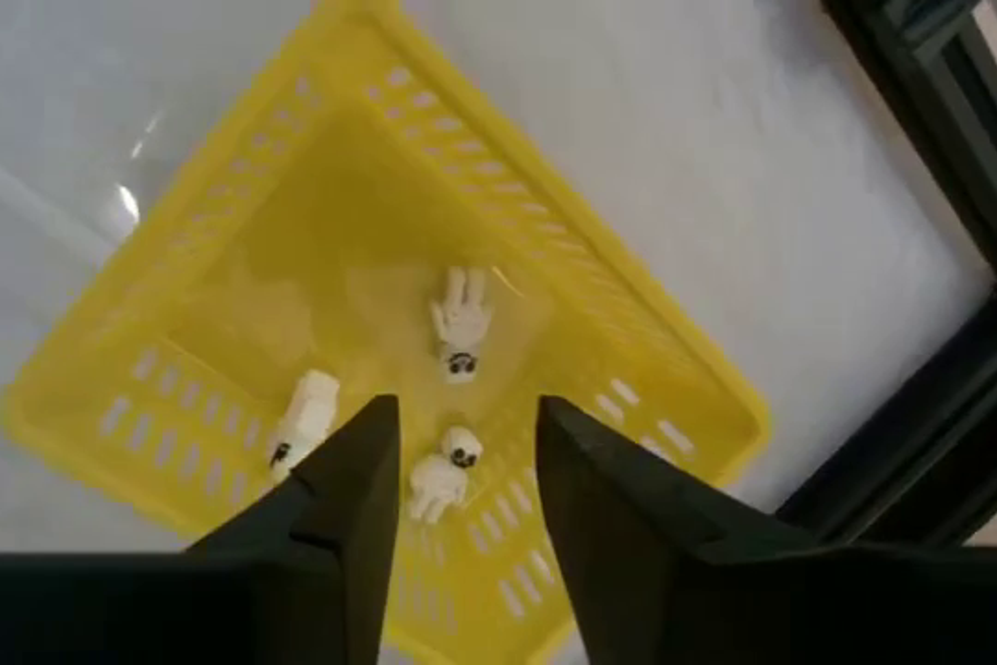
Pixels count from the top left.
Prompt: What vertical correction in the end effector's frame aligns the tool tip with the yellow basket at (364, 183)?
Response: Up: 3.5 cm.

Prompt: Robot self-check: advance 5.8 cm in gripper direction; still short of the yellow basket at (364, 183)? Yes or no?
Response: Yes.

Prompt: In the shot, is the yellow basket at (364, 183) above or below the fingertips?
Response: Above.

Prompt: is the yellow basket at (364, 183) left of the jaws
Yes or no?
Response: Yes.

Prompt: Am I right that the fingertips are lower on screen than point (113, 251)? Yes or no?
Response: Yes.

